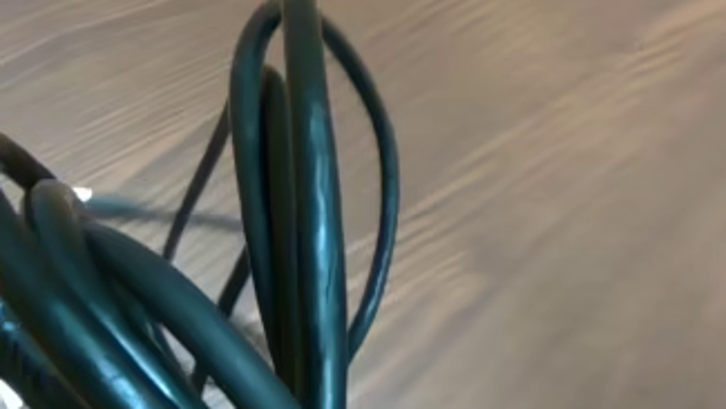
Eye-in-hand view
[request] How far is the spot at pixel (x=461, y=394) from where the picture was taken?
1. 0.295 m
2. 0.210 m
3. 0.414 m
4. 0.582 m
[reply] 3
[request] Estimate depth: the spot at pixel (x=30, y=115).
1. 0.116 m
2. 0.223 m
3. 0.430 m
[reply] 3
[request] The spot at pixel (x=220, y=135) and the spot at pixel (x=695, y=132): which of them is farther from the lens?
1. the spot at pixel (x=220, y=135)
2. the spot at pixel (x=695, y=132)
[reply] 2
